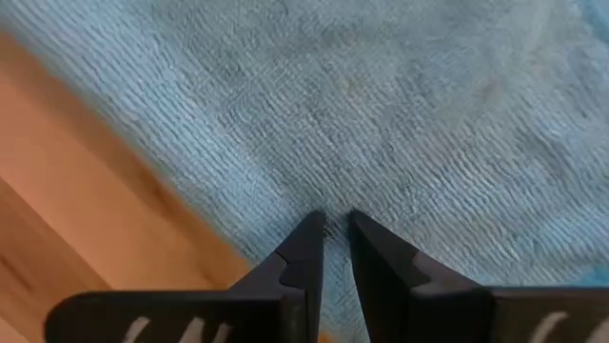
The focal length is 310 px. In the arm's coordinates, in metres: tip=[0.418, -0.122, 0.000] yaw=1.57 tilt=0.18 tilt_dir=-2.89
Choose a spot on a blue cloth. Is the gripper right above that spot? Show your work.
Blue cloth: at (413, 110)
Going straight down, the gripper lands at: (337, 222)
Error right in the picture ≈ 0.024 m
Error up in the picture ≈ 0.040 m
Picture right, in the arm's axes = (cos(yaw), sin(yaw)) = (cos(1.57), sin(1.57)) = (0.001, 1.000)
Picture up, in the arm's axes = (-sin(yaw), cos(yaw)) = (-1.000, 0.001)
Move = error right · picture right + error up · picture up = 0.024 · (0.001, 1.000) + 0.040 · (-1.000, 0.001) = (-0.040, 0.024) m
Goal = tip + move = (0.418, -0.122) + (-0.040, 0.024) = (0.378, -0.098) m
Length of the move = √((-0.040)² + 0.024²) = 0.047 m
Lined up (within 0.02 m)? 0.047 ≥ 0.02, so no
